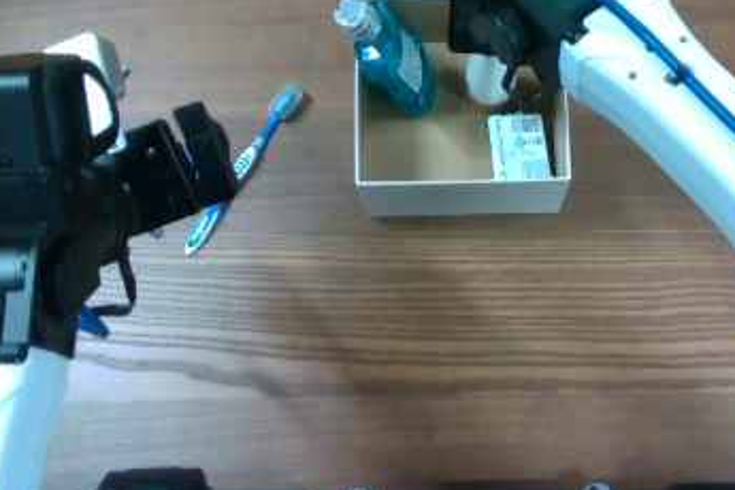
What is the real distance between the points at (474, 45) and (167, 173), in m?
0.238
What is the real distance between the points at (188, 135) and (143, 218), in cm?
6.3
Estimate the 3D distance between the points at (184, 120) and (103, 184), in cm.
8.5
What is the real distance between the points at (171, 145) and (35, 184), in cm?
12.6
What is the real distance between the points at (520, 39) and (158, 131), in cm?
24.0
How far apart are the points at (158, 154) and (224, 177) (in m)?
0.045
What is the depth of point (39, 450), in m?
0.456
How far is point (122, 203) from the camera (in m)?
0.575
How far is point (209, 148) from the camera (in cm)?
63.3
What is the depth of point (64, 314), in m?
0.477
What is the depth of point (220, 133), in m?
0.695
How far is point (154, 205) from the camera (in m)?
0.624
